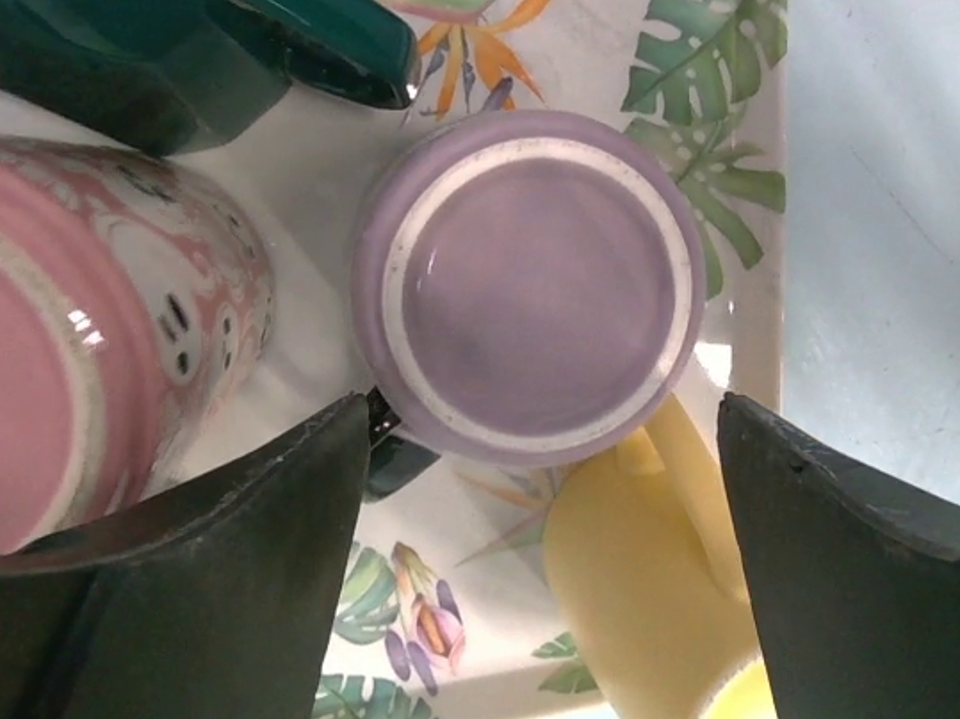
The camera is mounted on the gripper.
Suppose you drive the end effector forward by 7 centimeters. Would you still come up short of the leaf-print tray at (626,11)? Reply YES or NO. YES
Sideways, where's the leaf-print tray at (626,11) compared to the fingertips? From here, 1.1 inches right.
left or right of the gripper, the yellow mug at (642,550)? From what I can see, right.
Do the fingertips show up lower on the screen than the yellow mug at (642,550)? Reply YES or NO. NO.
